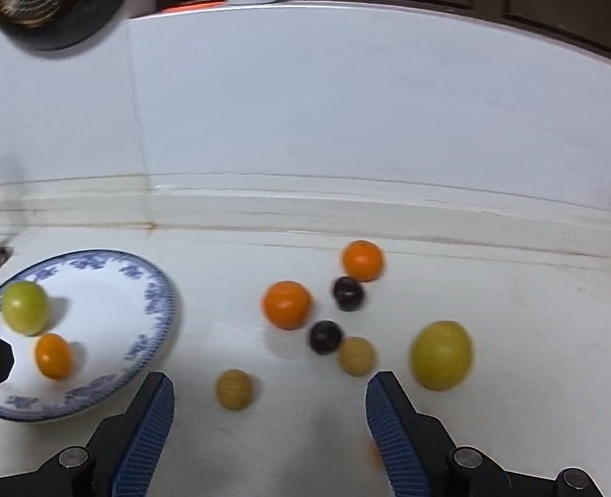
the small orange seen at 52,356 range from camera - 9.9 inches
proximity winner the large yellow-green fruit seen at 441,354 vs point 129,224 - the large yellow-green fruit seen at 441,354
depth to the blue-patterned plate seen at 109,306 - 13.1 inches
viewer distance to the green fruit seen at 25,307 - 11.0 inches
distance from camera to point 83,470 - 2.5 inches
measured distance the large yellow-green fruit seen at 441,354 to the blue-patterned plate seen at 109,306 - 11.2 inches
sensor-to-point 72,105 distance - 15.4 inches
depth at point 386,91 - 14.8 inches
